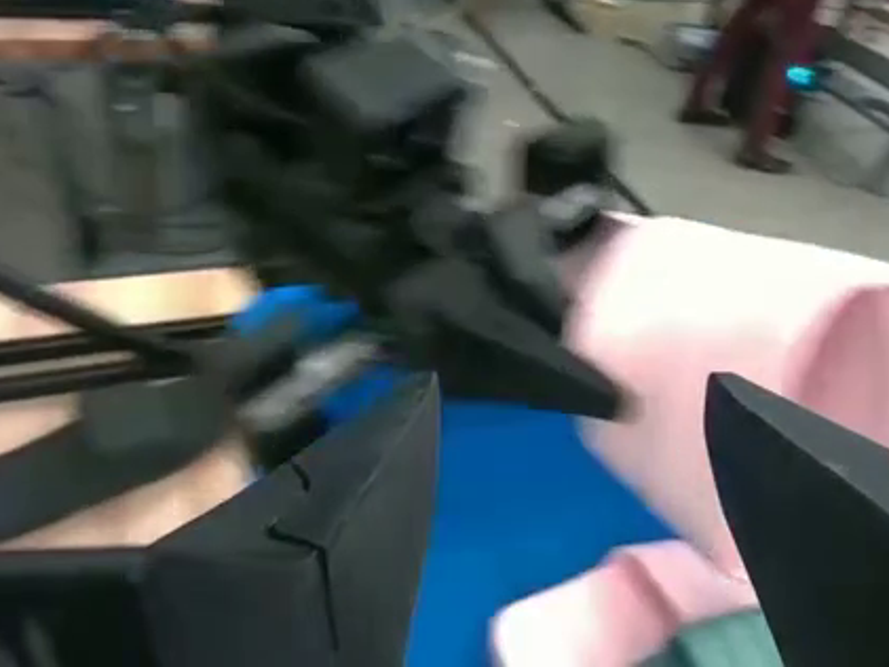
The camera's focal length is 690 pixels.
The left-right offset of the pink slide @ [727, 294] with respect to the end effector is 4.7 cm to the right.
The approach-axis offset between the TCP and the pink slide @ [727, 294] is 8.7 cm.
